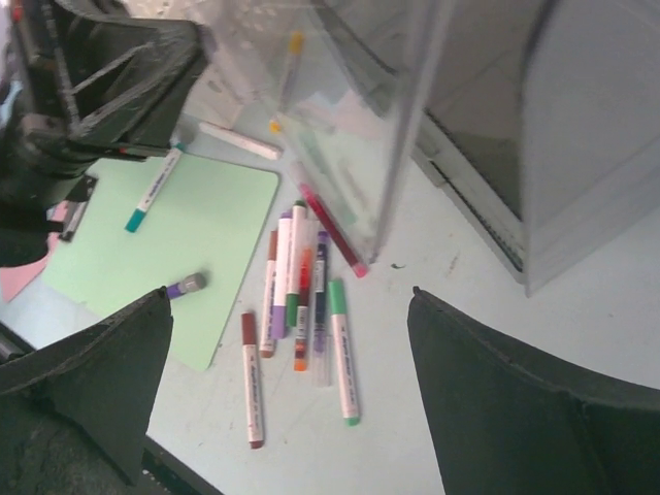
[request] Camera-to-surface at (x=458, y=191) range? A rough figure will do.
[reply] 15 inches
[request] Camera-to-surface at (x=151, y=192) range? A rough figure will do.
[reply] 20 inches
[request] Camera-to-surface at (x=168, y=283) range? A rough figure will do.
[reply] 19 inches
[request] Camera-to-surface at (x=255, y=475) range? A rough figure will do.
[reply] 15 inches
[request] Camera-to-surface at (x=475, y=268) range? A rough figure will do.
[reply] 14 inches
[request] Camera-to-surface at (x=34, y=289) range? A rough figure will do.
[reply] 23 inches
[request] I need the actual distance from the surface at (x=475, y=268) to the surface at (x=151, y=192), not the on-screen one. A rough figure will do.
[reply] 15 inches
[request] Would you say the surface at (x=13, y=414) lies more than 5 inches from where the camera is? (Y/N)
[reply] N
